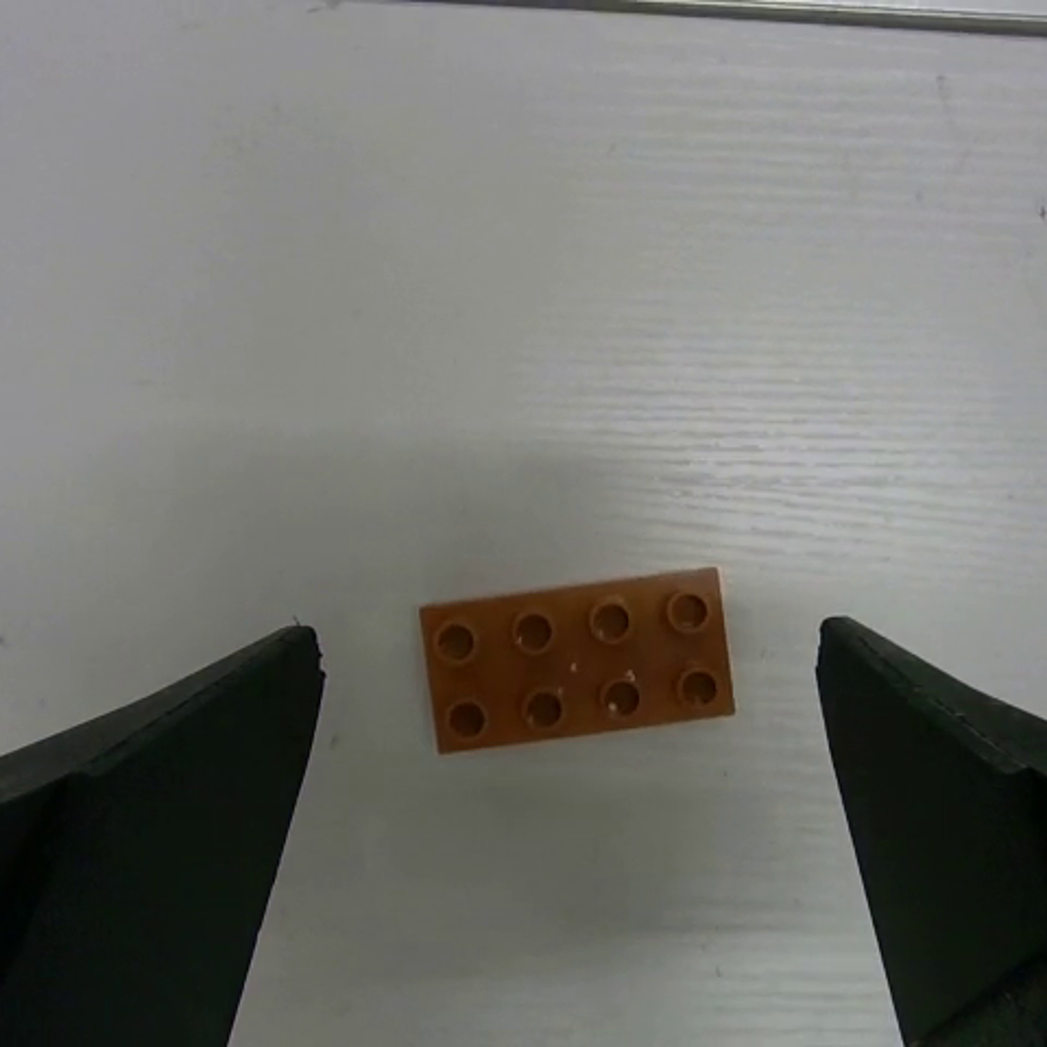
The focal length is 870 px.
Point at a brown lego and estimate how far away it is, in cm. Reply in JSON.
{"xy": [605, 655], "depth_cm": 18.4}
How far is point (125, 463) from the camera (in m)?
0.189
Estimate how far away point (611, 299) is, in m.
0.192
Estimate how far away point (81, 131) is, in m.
0.189
